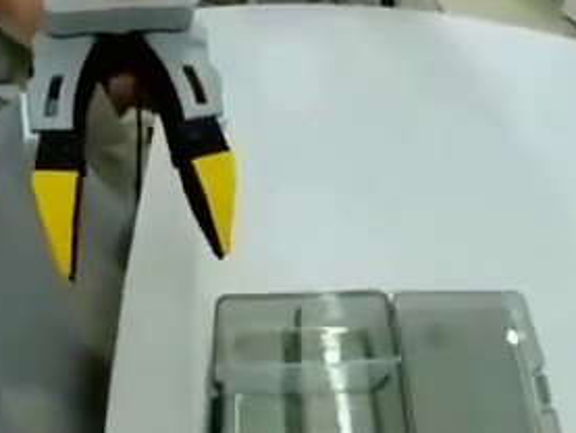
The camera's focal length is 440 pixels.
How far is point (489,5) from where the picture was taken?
By my estimate, point (489,5) is 293.9 cm from the camera.

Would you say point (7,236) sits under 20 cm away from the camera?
No.

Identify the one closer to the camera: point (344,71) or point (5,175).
Looking at point (344,71) and point (5,175), what sits nearer the lens is point (5,175).

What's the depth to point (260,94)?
The camera's distance to point (260,94) comes out to 52.6 cm.

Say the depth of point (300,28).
The distance between the lens and point (300,28) is 66.7 cm.

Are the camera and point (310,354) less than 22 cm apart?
No.

